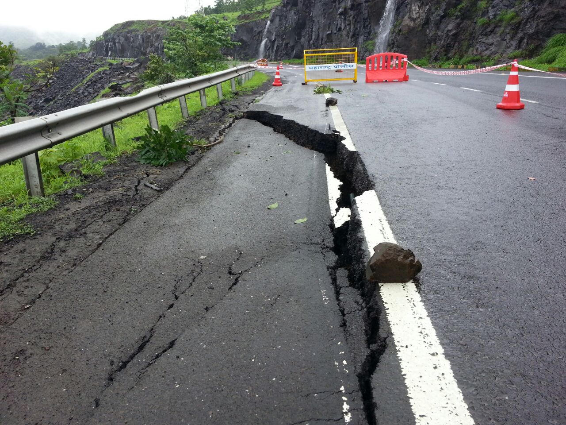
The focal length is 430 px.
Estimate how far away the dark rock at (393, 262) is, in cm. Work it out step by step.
Opposite edges: (366, 266), (421, 265)
Actual size ~ 32.9 cm
Apparent size = sqrt((421 - 366)**2 + (266 - 265)**2) = 55 px
Depth = focal length * actual size / apparent size = 430 * 32.9 / 55 = 257.2 cm
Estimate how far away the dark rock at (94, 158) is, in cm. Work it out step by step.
Opposite edges: (82, 159), (104, 155)
Actual size ~ 28.1 cm
Apparent size = sqrt((104 - 82)**2 + (159 - 155)**2) = 22 px
Depth = focal length * actual size / apparent size = 430 * 28.1 / 22 = 549.2 cm
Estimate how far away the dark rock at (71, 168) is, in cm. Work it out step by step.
Opposite edges: (58, 166), (81, 166)
Actual size ~ 27.6 cm
Apparent size = 81 - 58 = 23 px
Depth = focal length * actual size / apparent size = 430 * 27.6 / 23 = 516.0 cm
